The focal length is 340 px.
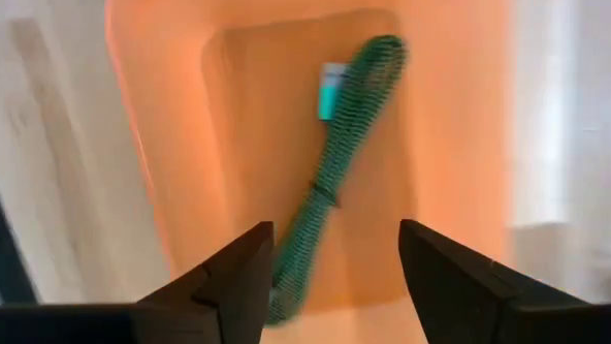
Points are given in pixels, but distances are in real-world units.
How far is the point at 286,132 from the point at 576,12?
15.8 centimetres

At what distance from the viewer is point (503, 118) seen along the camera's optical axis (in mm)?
177

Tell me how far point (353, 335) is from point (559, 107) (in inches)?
6.88

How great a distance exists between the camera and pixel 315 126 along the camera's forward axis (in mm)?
176

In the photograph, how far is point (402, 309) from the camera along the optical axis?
0.665 feet

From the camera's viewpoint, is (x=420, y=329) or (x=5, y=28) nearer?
(x=5, y=28)

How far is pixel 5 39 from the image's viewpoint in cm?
16.3

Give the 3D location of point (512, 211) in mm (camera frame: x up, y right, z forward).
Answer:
(-23, 119, 190)

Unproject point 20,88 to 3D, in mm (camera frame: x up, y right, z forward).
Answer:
(42, -143, 168)

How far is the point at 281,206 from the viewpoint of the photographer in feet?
0.608

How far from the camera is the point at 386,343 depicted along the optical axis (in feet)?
0.682

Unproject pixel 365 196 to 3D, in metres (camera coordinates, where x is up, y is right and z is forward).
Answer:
(-0.014, 0.034, 0.185)

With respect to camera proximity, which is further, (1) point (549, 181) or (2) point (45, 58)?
(1) point (549, 181)

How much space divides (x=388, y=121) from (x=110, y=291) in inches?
7.32

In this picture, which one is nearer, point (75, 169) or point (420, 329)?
point (75, 169)

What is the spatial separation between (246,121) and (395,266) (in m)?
0.119

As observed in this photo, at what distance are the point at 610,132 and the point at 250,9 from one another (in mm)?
203

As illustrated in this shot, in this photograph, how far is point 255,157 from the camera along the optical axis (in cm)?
17.9

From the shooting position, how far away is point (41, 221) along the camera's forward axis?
18.4cm

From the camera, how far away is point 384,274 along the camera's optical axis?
19.7cm
